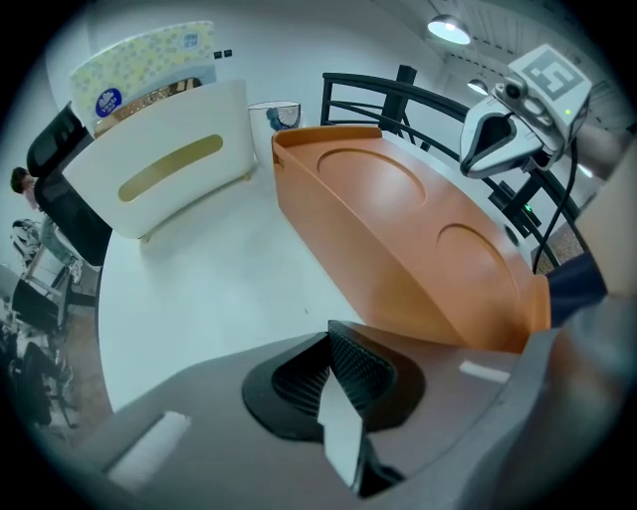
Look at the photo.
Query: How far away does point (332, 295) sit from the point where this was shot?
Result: 165 mm.
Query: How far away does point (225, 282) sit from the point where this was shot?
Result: 162 mm.
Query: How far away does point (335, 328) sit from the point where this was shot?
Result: 92 mm.
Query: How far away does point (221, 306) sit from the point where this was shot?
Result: 148 mm.
